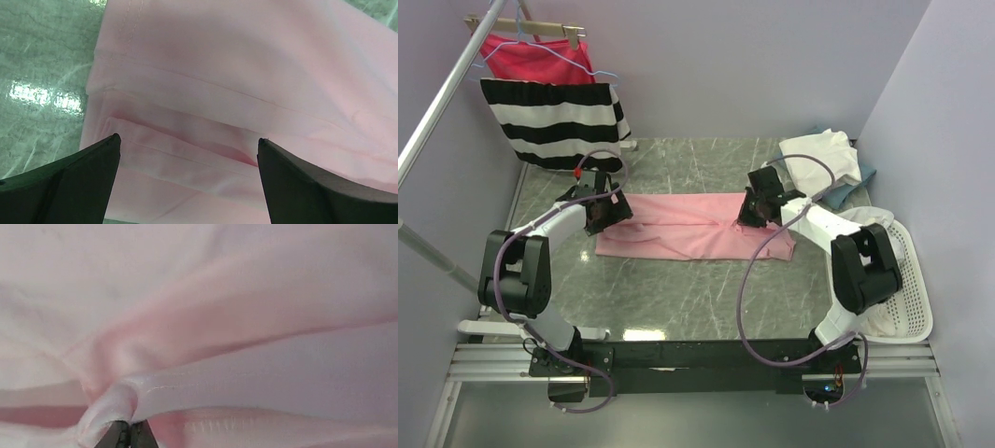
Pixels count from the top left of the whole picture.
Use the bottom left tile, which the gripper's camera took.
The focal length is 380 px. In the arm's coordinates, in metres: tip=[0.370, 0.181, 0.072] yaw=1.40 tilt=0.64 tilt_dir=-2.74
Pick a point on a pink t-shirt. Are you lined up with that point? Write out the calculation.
Pink t-shirt: at (118, 403)
Going straight down, the gripper lands at: (164, 393)
Gap right in the picture ≈ -0.022 m
Gap up in the picture ≈ -0.007 m
Picture right, in the arm's axes = (cos(yaw), sin(yaw)) = (cos(1.40), sin(1.40)) = (0.170, 0.985)
Picture up, in the arm's axes = (-sin(yaw), cos(yaw)) = (-0.985, 0.170)
Move = gap right × picture right + gap up × picture up = -0.022 × (0.170, 0.985) + (-0.007) × (-0.985, 0.170) = (0.003, -0.023) m
Goal = tip + move = (0.370, 0.181) + (0.003, -0.023) = (0.373, 0.158) m
Length of the move = √(0.003² + (-0.023)²) = 0.023 m
Lined up (within 0.02 m)? 0.023 ≥ 0.02, so no
